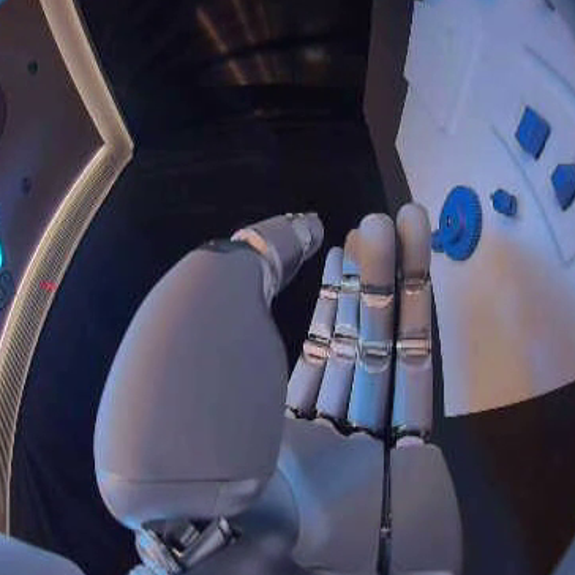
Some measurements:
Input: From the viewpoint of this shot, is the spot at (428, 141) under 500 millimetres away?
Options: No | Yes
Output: Yes
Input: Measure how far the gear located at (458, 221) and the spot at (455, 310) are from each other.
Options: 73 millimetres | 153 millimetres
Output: 73 millimetres
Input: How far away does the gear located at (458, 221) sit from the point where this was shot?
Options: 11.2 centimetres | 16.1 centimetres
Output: 16.1 centimetres
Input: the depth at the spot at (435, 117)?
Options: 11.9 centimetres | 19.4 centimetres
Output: 19.4 centimetres
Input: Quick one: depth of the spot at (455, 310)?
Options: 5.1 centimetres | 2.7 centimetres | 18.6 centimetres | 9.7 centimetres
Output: 18.6 centimetres
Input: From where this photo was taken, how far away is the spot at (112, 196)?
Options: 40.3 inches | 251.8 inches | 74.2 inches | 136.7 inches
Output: 40.3 inches
